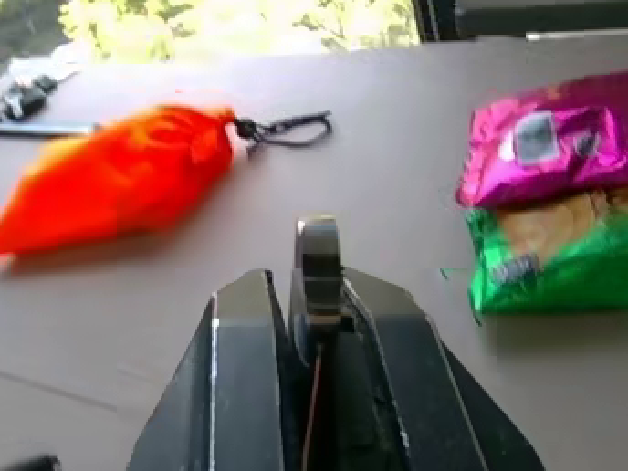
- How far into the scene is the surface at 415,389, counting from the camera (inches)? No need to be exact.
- Its depth is about 3 in.
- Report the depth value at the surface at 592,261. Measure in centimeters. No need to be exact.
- Estimated at 35 cm.
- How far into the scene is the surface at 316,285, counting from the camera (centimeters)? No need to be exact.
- The camera is 8 cm from the surface at 316,285.
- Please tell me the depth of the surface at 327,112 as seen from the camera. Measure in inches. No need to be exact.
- Roughly 22 in.
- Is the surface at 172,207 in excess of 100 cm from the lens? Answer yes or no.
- No.
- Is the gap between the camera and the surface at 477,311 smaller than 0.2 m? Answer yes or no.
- No.
